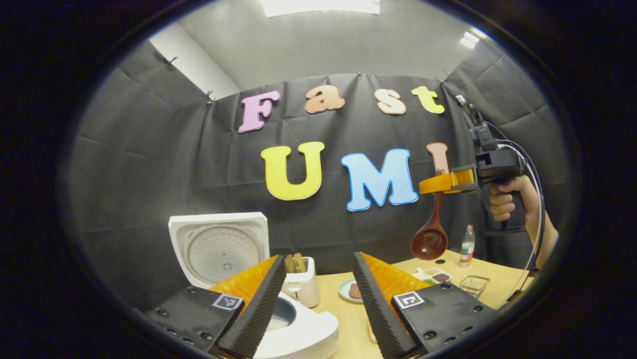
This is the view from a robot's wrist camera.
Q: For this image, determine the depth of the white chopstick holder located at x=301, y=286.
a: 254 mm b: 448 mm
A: b: 448 mm
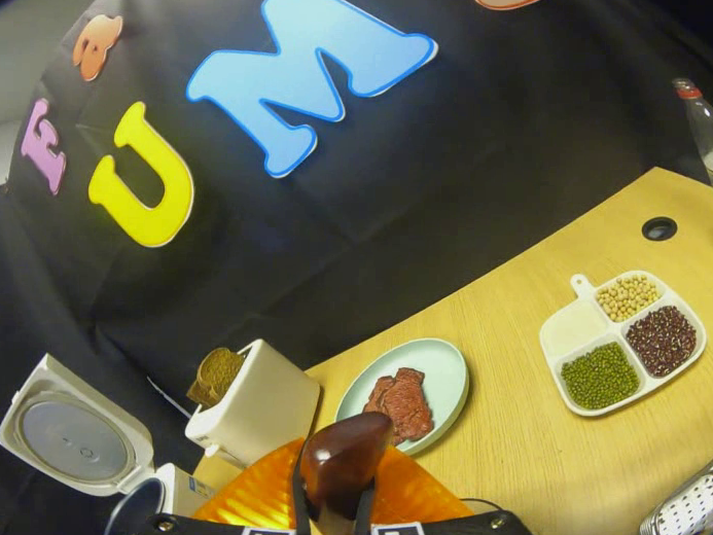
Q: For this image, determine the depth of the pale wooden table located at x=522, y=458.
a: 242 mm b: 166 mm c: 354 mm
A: a: 242 mm
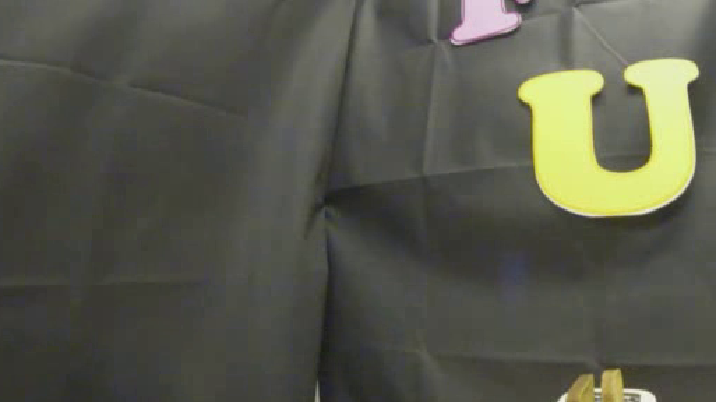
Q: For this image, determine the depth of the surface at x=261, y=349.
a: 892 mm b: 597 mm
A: a: 892 mm
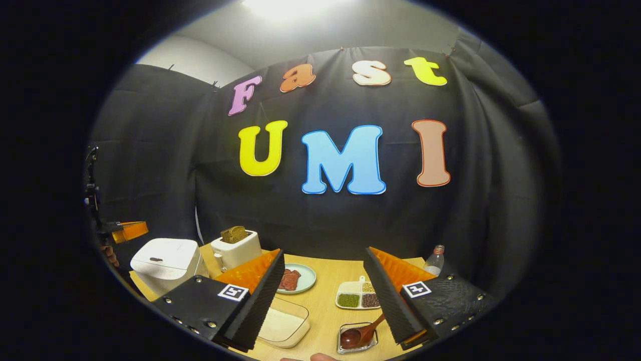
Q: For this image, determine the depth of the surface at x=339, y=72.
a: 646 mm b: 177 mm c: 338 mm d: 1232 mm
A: a: 646 mm
